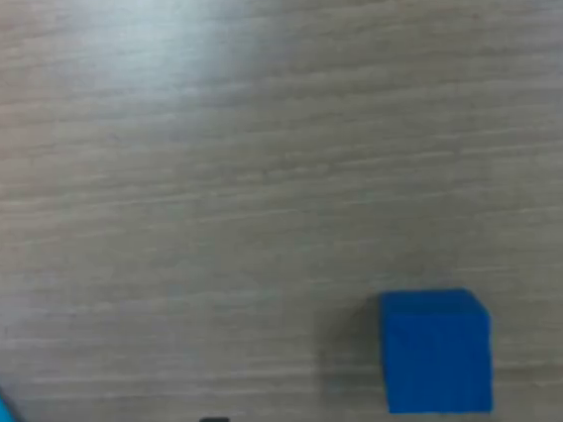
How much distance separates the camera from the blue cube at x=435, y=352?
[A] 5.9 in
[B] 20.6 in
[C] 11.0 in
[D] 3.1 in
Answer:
[A]
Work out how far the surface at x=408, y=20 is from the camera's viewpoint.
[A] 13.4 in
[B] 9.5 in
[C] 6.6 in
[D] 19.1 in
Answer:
[C]
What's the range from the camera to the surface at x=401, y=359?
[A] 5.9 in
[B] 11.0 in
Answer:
[A]
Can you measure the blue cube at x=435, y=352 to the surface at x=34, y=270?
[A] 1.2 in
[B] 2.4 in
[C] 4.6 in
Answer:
[C]
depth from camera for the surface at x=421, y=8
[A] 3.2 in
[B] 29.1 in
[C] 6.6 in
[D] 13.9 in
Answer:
[C]
